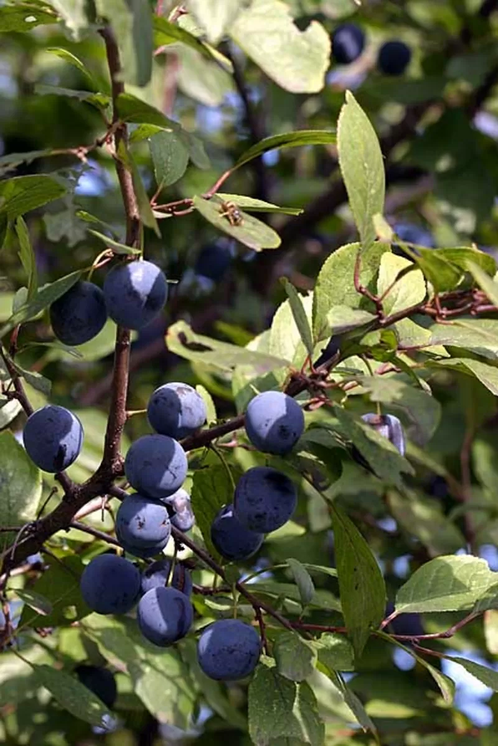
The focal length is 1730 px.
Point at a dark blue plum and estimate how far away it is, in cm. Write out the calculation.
Pixel: (135, 293)
Edge pixels: (122, 326), (147, 262)
Apparent span = sqrt((147 - 122)^2 + (326 - 262)^2) = 69 px
Physical span ≈ 1.6 cm
Depth = focal length * physical span / apparent span = 1730 * 1.6 / 69 = 40.1 cm
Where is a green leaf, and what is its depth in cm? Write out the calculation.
Pixel: (361, 167)
Edge pixels: (348, 91), (369, 247)
Apparent span = sqrt((369 - 348)^2 + (247 - 91)^2) = 157 px
Physical span ≈ 3.7 cm
Depth = focal length * physical span / apparent span = 1730 * 3.7 / 157 = 40.8 cm
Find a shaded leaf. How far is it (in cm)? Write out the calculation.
Pixel: (358, 579)
Edge pixels: (340, 508), (360, 654)
Apparent span = sqrt((360 - 340)^2 + (654 - 508)^2) = 147 px
Physical span ≈ 3.6 cm
Depth = focal length * physical span / apparent span = 1730 * 3.6 / 147 = 42.4 cm
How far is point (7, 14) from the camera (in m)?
0.41
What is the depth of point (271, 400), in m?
0.40
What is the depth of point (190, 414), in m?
0.41
